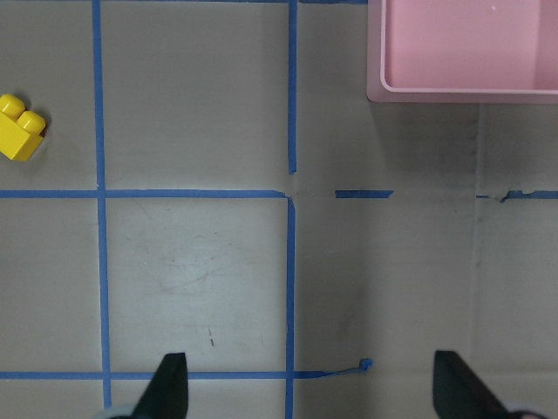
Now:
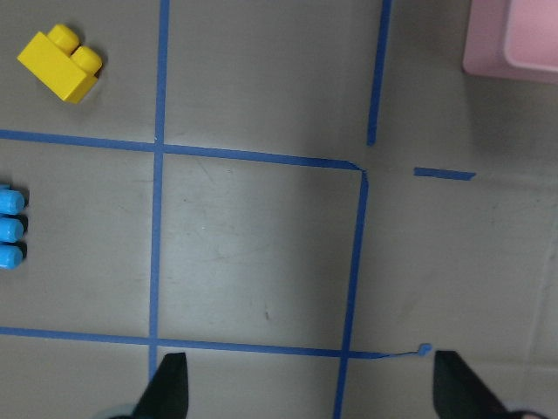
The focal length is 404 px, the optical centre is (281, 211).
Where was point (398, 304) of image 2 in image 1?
[337, 321]
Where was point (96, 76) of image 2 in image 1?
[41, 135]
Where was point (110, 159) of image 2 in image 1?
[57, 207]
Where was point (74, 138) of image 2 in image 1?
[25, 191]
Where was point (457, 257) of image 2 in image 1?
[387, 271]
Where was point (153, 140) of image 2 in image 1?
[95, 188]
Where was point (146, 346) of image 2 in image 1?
[100, 381]
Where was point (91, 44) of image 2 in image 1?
[36, 109]
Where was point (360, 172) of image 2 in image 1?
[286, 199]
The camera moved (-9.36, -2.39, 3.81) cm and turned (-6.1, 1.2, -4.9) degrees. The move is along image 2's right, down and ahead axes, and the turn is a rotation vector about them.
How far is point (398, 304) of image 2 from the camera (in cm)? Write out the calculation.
Match in image 1: (337, 321)
Lens distortion: small
Without the rotation = (337, 321) rotated by (6.1, -1.2, 4.9) degrees = (320, 280)
Parallax in x = 320 - 398 = -78 px
Pixels from centre = 320 - 281 = 39 px
Depth = (focal length * move right - pixels from centre * move ahead) / parallax = (404 * (-9.36) - 39 * 3.81) / (-78) = (-3781.44 - 148.59) / (-78) = -3930.03 / (-78) = 50.4 cm
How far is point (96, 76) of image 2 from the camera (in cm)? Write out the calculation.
Match in image 1: (41, 135)
Lens distortion: small
Without the rotation = (41, 135) rotated by (6.1, -1.2, 4.9) degrees = (32, 66)
Parallax in x = 32 - 96 = -64 px
Pixels from centre = 32 - 281 = -249 px
Depth = (focal length * move right - pixels from centre * move ahead) / parallax = (404 * (-9.36) - (-249) * 3.81) / (-64) = (-3781.44 - (-948.69)) / (-64) = -2832.75 / (-64) = 44.3 cm
